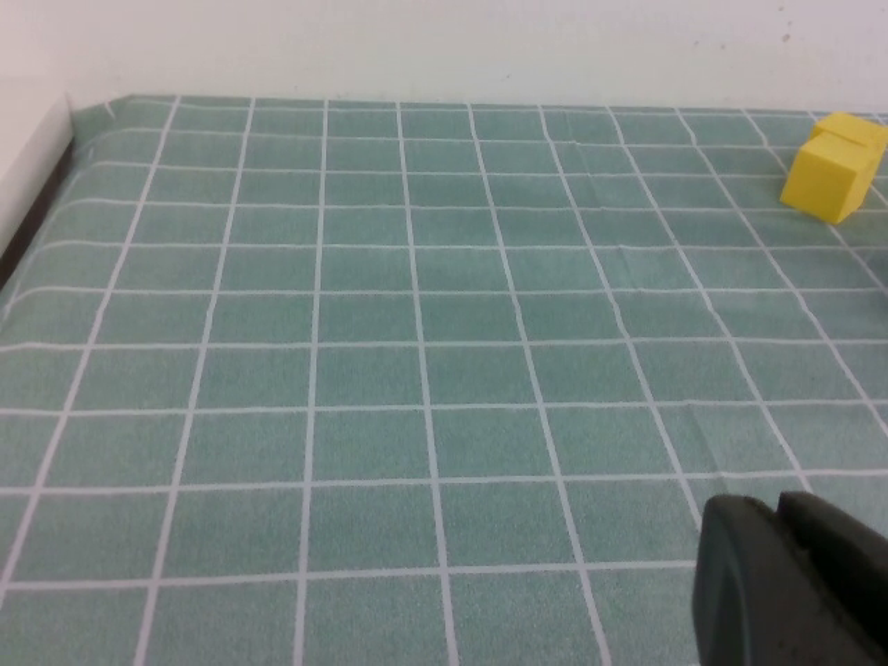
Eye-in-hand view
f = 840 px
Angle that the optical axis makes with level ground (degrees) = 39°
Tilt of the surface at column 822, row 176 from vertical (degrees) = 1°
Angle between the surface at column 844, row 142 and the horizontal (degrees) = 0°
